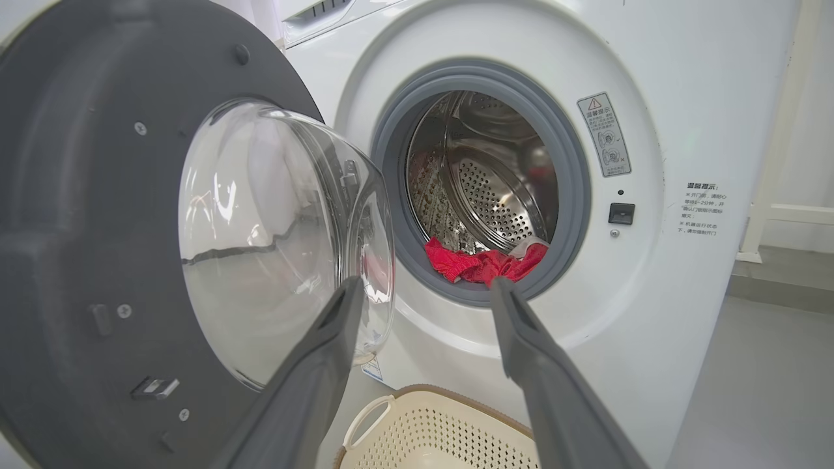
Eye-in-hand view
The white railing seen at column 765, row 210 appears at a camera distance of 892mm.
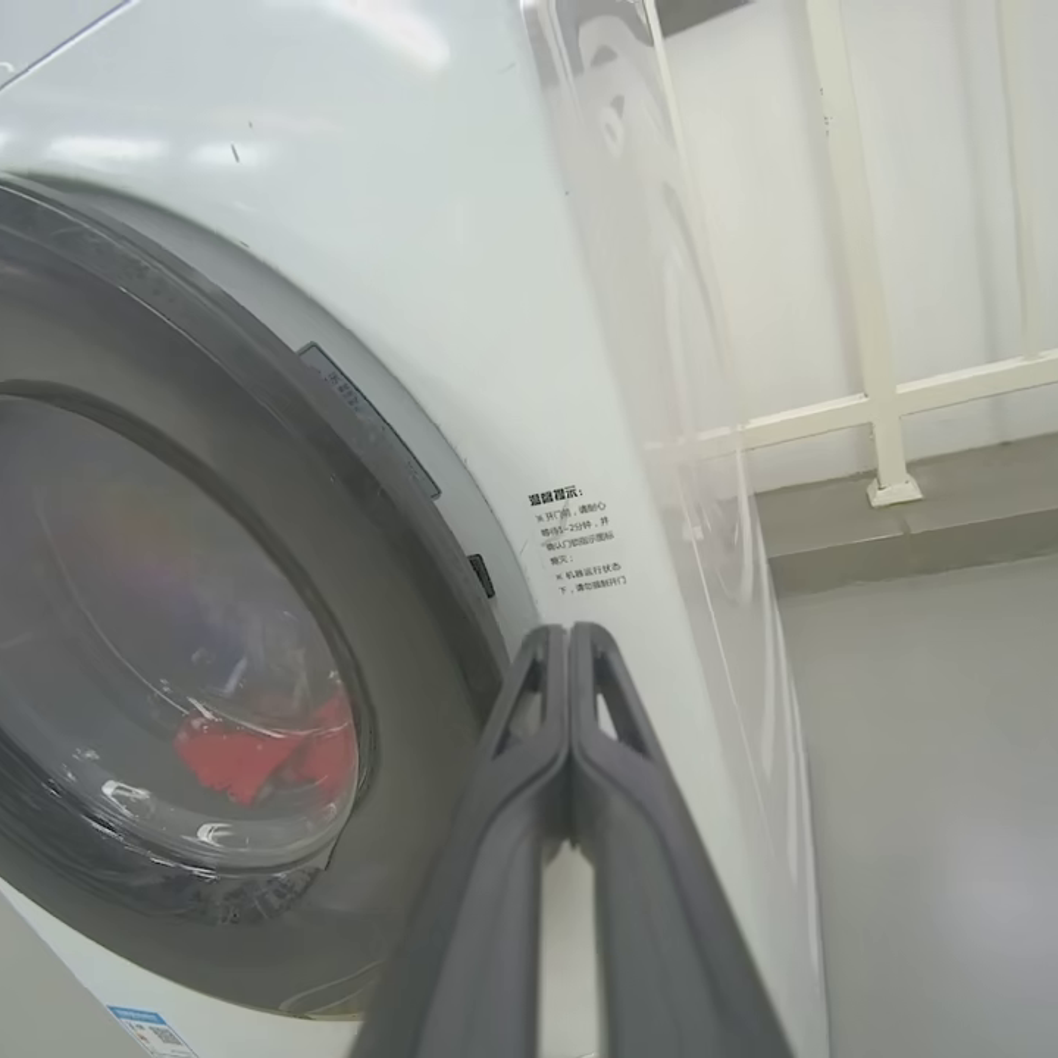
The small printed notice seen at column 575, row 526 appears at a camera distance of 291mm.
